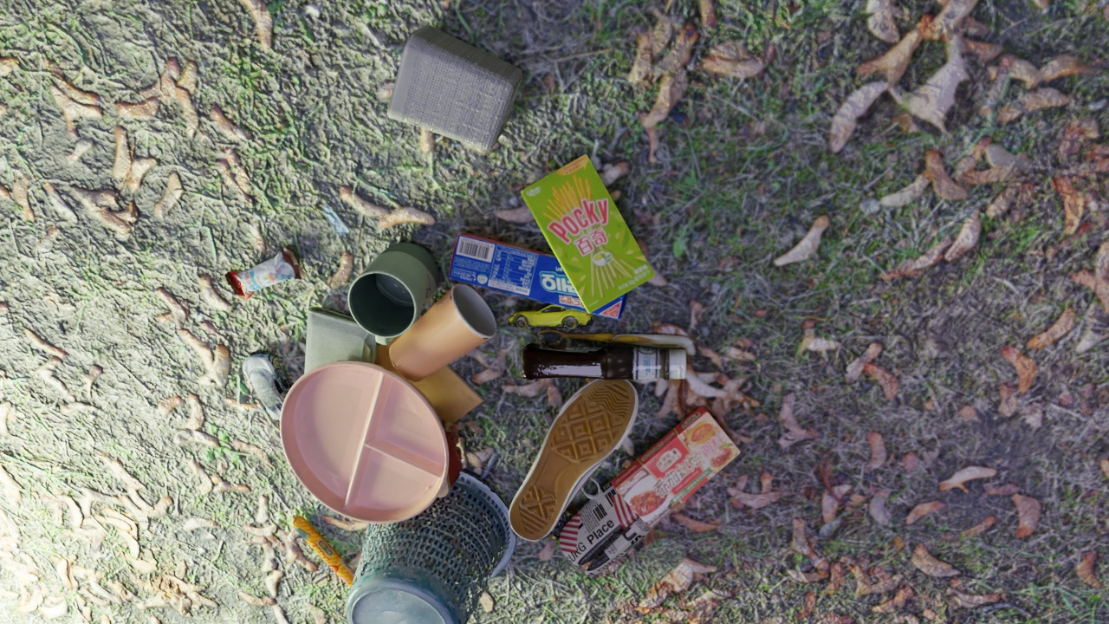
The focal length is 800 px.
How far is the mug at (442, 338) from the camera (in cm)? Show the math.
Edges: (398, 374), (483, 298)
Physical span ≈ 14.0 cm
Span in the image = √((483 - 398)² + (374 - 298)²) = 114 px
Distance from the camera = focal length · physical span / span in the image = 800 · 14.0 / 114 = 98.2 cm
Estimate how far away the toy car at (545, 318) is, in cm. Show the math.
Edges: (509, 316), (593, 318)
Physical span ≈ 10.1 cm
Span in the image = √((593 - 509)² + (318 - 316)²) = 84 px
Distance from the camera = focal length · physical span / span in the image = 800 · 10.1 / 84 = 96.2 cm
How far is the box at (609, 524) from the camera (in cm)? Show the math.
Edges: (568, 560), (626, 501)
Physical span ≈ 11.1 cm
Span in the image = √((626 - 568)² + (560 - 501)²) = 83 px
Distance from the camera = focal length · physical span / span in the image = 800 · 11.1 / 83 = 107.0 cm
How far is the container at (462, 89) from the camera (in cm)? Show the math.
Edges: (399, 67), (510, 110)
Physical span ≈ 12.6 cm
Span in the image = √((510 - 399)² + (110 - 67)²) = 119 px
Distance from the camera = focal length · physical span / span in the image = 800 · 12.6 / 119 = 84.7 cm
